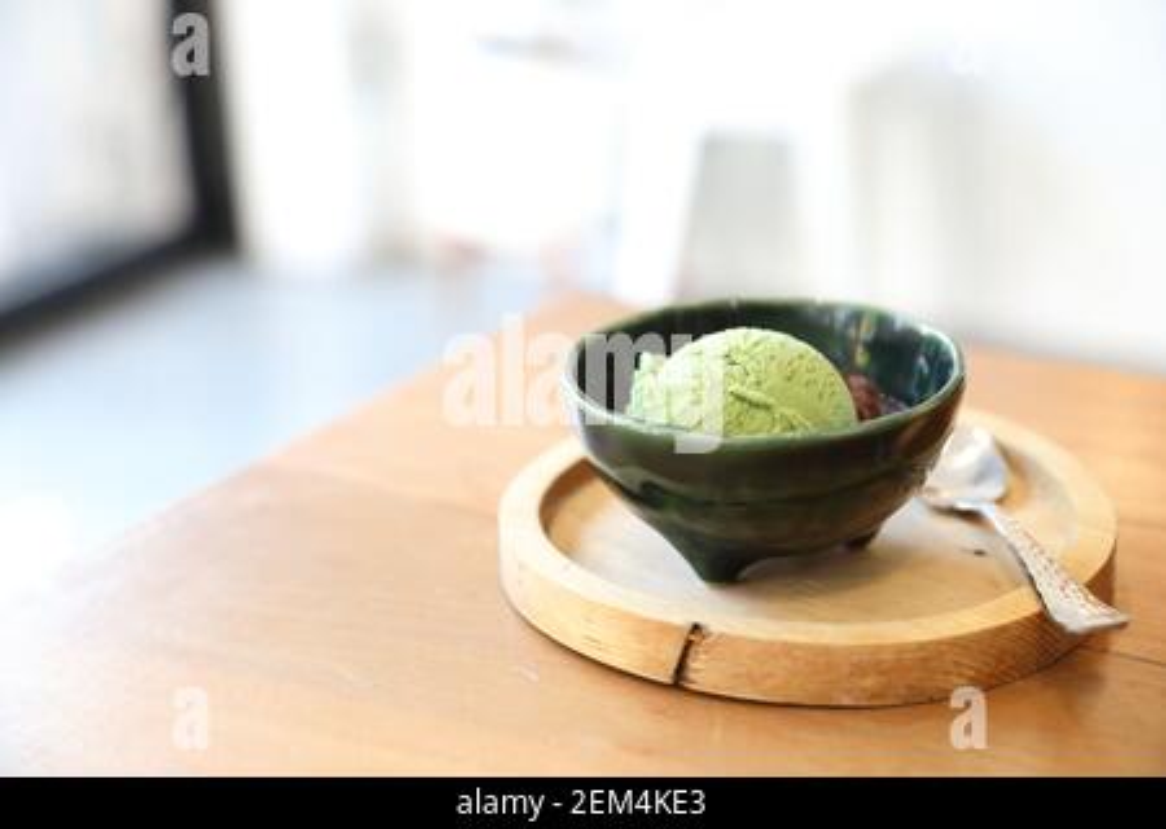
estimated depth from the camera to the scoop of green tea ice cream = 59.8 centimetres.
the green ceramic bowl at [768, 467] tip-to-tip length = 10.3 centimetres.
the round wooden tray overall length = 17.1 centimetres.
